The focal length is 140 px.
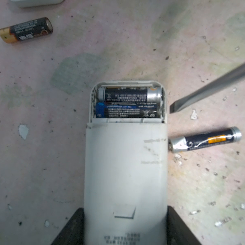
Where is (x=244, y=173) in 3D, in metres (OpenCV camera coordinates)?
(0.083, 0.032, 0.089)

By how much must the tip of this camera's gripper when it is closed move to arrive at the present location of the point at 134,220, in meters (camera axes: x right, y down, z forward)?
(0.008, -0.004, -0.012)

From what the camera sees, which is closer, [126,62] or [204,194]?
[204,194]

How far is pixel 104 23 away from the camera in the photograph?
120 millimetres

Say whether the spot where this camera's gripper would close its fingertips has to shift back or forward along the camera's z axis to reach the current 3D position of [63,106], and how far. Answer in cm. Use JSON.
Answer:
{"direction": "forward", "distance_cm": 2.6}

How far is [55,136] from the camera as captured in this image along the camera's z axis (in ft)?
0.37

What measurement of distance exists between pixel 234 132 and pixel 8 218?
18.2 centimetres

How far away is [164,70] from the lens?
0.11m

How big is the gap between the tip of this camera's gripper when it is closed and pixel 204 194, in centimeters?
5.8

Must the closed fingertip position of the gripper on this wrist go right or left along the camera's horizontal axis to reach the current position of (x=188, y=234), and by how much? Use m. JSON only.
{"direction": "right", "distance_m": 0.033}

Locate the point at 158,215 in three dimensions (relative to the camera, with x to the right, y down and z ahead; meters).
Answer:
(0.022, 0.051, 0.077)

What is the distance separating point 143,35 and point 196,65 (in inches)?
1.83

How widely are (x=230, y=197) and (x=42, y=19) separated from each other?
7.44 inches

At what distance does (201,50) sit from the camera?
0.10m

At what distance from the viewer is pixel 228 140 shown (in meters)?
0.09

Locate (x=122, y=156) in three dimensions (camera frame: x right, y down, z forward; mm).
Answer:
(0, 20, 84)

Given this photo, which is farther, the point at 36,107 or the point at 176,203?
the point at 36,107

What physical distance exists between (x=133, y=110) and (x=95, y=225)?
72 mm

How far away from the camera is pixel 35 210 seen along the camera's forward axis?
108 mm

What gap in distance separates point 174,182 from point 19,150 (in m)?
0.13

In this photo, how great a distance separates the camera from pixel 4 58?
13.1 cm

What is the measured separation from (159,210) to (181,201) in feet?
0.08

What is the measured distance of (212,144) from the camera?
8.8 centimetres

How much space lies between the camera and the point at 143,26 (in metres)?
0.11

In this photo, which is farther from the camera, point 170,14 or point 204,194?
point 170,14
